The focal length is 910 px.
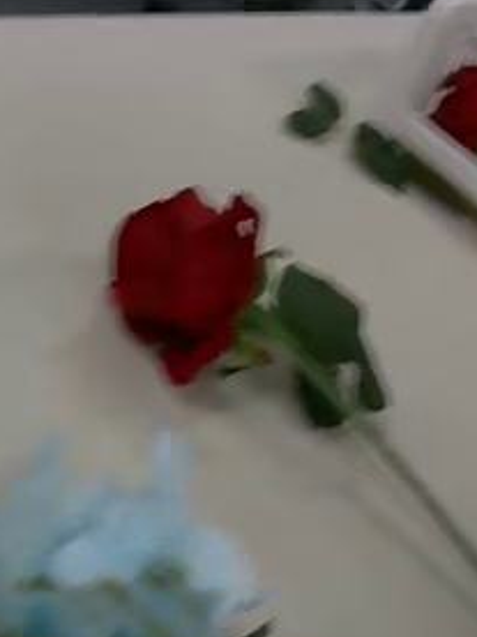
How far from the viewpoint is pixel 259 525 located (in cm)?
38.5

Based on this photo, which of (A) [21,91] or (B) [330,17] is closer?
(A) [21,91]

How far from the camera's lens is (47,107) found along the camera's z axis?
0.578 metres

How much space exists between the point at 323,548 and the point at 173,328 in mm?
124

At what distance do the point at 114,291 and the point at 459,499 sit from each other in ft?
0.659

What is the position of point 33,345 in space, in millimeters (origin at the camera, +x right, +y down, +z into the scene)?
(-90, 13, 416)

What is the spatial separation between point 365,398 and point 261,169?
0.788 ft

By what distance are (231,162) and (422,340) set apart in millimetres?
177

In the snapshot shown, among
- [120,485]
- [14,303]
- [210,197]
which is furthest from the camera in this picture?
[210,197]

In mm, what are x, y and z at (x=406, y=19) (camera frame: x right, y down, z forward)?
(193, -335, 1082)

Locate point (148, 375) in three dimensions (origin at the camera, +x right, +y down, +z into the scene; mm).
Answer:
(-41, 27, 431)

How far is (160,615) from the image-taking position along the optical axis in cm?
23.3

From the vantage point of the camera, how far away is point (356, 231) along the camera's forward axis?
63.4 centimetres

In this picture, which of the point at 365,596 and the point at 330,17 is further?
the point at 330,17

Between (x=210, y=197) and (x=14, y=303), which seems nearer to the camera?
(x=14, y=303)

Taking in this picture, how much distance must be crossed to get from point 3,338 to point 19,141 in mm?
164

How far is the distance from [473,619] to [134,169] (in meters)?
0.330

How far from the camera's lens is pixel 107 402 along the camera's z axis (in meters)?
0.406

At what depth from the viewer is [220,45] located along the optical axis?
775 millimetres

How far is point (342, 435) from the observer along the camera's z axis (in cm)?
45.6

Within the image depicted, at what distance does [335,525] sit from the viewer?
1.321 ft

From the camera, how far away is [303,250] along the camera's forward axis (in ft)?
1.912

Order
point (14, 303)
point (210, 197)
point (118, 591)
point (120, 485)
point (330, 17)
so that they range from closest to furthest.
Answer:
point (118, 591) → point (120, 485) → point (14, 303) → point (210, 197) → point (330, 17)
